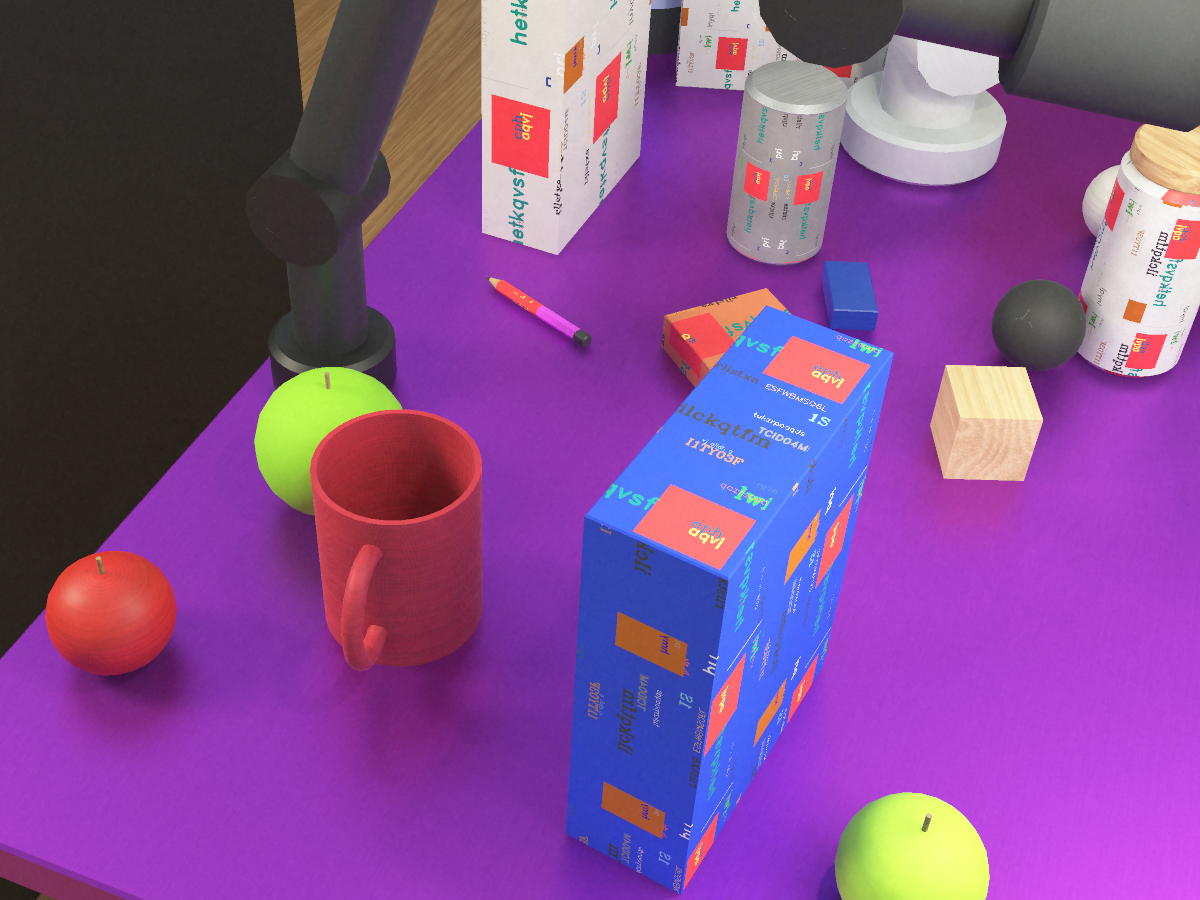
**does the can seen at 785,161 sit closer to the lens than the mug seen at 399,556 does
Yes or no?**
No.

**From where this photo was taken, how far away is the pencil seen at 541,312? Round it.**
The camera is 98cm from the pencil seen at 541,312.

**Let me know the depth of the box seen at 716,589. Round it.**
Approximately 55cm.

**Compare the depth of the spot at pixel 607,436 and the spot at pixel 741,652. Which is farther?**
The spot at pixel 607,436 is further away.

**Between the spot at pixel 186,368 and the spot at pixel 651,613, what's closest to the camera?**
Closer: the spot at pixel 651,613

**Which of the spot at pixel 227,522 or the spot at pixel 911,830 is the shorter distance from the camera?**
It's the spot at pixel 911,830.

